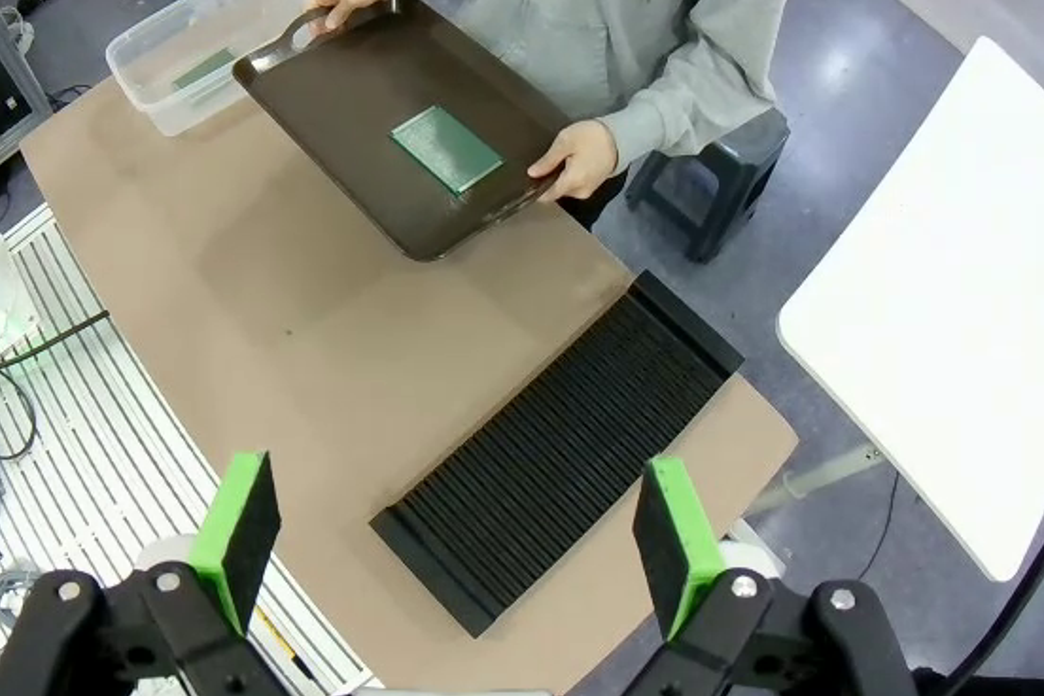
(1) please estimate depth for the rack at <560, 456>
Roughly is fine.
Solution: ~31 in
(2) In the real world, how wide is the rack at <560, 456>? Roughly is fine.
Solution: ~7 in
